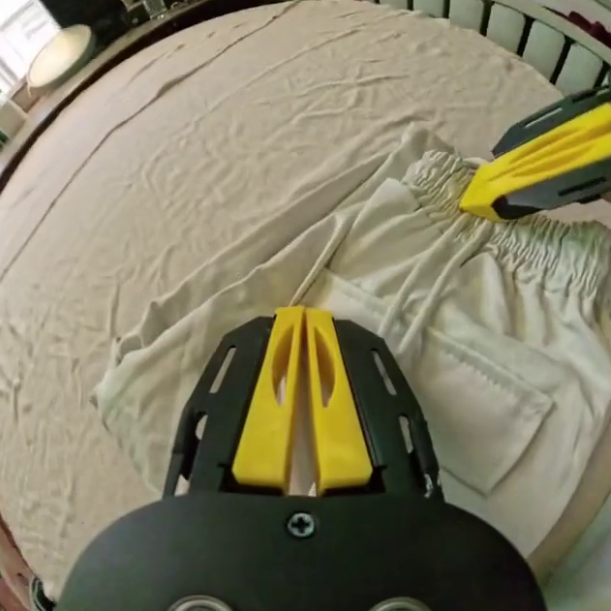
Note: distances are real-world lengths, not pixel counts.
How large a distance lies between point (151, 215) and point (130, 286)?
0.083 m

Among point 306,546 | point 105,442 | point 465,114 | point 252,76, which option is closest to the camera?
point 306,546

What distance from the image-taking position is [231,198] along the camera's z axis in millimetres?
250

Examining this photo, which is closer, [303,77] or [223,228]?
[223,228]

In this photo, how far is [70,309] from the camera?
0.247m

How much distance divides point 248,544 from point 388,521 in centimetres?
2.9

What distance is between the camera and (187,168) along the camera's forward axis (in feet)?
0.908

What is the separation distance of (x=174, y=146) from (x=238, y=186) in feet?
0.462

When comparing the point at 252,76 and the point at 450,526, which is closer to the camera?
the point at 450,526

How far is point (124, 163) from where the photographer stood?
0.309m

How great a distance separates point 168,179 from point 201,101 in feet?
0.540

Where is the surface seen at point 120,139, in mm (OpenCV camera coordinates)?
(-298, -271, 335)

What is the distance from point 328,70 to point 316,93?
7.1 cm

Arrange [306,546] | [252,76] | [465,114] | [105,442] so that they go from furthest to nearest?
[252,76]
[465,114]
[105,442]
[306,546]

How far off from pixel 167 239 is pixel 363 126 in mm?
238

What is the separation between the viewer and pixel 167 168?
0.932 ft

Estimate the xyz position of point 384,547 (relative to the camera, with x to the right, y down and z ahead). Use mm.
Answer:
(16, 48, 40)

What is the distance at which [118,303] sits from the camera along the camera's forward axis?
0.236 metres

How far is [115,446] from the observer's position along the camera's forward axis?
192 millimetres

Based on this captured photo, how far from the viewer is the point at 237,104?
1.000 ft

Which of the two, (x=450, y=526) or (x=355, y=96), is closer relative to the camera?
(x=450, y=526)

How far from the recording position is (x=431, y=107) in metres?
0.256

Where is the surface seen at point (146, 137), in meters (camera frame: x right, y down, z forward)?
(-0.234, -0.251, 0.319)
